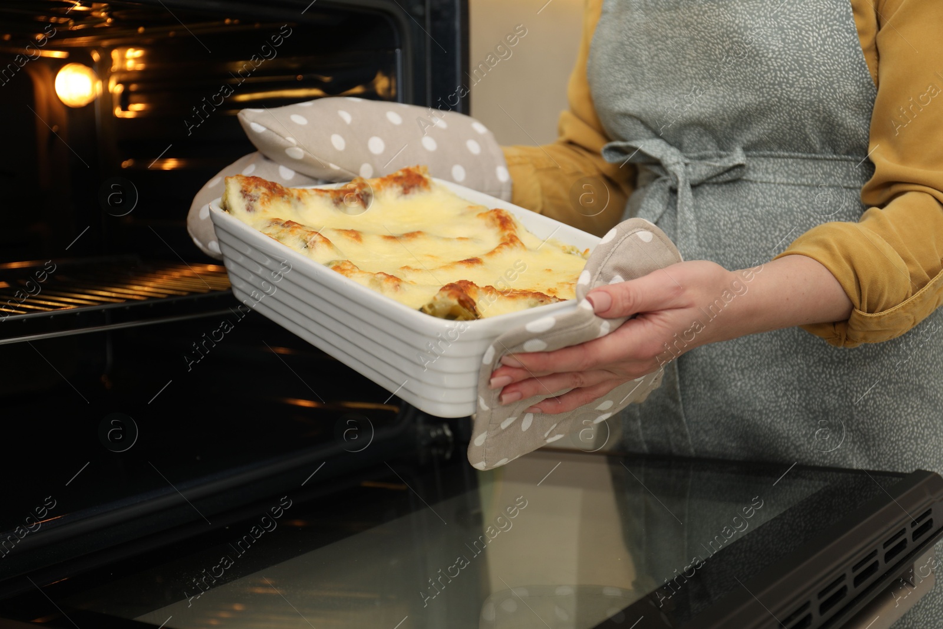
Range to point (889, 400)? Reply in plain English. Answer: Approximately 1.026 meters.
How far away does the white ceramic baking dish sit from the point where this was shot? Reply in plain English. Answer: About 0.733 meters from the camera.
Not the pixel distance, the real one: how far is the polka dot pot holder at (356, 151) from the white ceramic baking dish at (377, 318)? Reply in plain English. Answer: About 0.261 meters.
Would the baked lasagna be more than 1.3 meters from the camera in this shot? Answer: no
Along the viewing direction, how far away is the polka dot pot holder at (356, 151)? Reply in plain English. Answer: Estimated at 0.946 meters.
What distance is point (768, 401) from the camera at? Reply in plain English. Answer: It's about 1.066 meters away.
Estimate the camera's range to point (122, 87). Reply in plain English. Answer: I'd estimate 1.106 meters.
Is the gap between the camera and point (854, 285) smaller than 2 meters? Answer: yes
